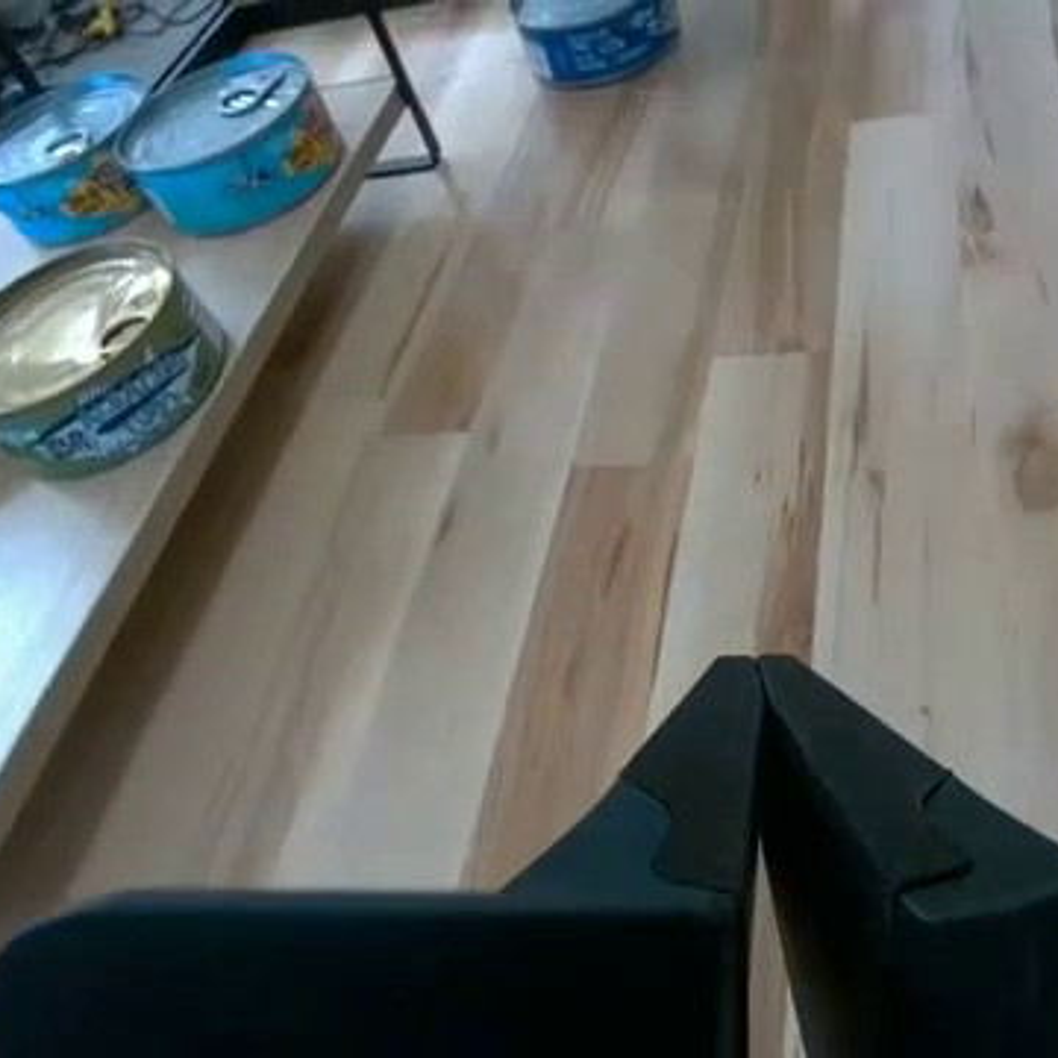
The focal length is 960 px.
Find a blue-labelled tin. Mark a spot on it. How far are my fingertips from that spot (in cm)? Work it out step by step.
Where the fingertips would meet: at (764, 705), depth ≈ 11.0 cm
Blue-labelled tin: at (230, 148), depth ≈ 36.8 cm
Forward = object depth − fingertip depth = 36.8 − 11.0 = 25.8 cm
Right of the fingertips ≈ -18.3 cm
Down from the fingertips ≈ -17.1 cm
Straight-line distance = √(forward² + right² + down²) = √(25.8² + (-18.3)² + (-17.1)²) = 36.0 cm
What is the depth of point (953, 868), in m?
0.060
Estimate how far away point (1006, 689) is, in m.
0.245
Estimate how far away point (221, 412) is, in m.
0.331
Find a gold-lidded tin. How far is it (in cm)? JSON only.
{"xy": [86, 357], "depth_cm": 30.4}
